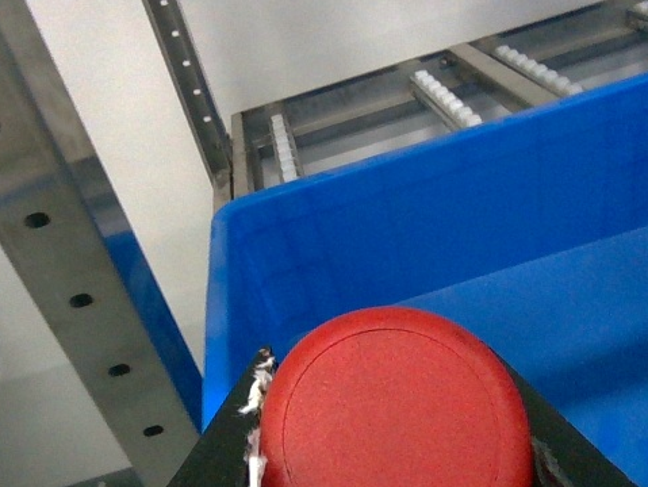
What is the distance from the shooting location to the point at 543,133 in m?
0.457

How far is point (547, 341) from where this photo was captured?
0.465m

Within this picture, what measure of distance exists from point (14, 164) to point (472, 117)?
711 mm

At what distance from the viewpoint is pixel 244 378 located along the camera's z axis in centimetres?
7.8

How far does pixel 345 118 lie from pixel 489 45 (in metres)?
0.313

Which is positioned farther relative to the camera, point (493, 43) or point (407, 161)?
point (493, 43)

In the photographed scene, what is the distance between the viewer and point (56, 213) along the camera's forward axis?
0.280m

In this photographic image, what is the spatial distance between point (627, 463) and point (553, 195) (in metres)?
0.227

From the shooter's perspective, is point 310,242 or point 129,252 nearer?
point 129,252

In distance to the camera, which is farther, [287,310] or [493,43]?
[493,43]

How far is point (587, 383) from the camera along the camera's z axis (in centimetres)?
43.1

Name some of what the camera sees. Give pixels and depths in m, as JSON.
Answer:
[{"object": "red round-capped push-button switch", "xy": [394, 430], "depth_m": 0.070}]

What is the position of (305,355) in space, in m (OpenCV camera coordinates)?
(-0.003, 0.016, 0.078)

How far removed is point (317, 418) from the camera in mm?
72

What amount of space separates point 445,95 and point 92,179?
0.751m

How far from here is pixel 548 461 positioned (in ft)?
0.224

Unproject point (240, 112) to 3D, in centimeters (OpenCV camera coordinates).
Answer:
(-15.9, -24.7, 103.3)

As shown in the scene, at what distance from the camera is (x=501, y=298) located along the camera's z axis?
0.507m
